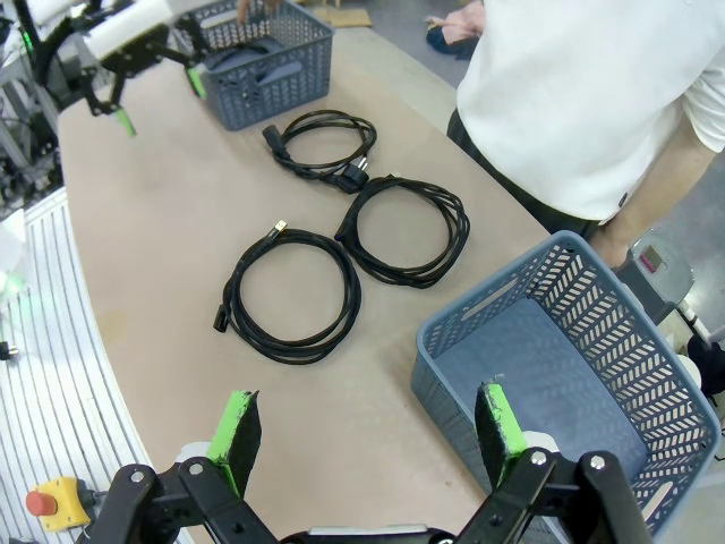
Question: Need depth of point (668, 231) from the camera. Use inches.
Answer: around 68.7 inches

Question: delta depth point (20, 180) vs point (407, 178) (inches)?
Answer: around 43.3 inches

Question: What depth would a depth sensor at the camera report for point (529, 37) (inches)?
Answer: around 16.6 inches

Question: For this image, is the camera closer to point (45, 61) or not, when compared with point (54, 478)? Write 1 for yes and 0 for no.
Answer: 1

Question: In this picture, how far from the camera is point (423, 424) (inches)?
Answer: around 16.6 inches

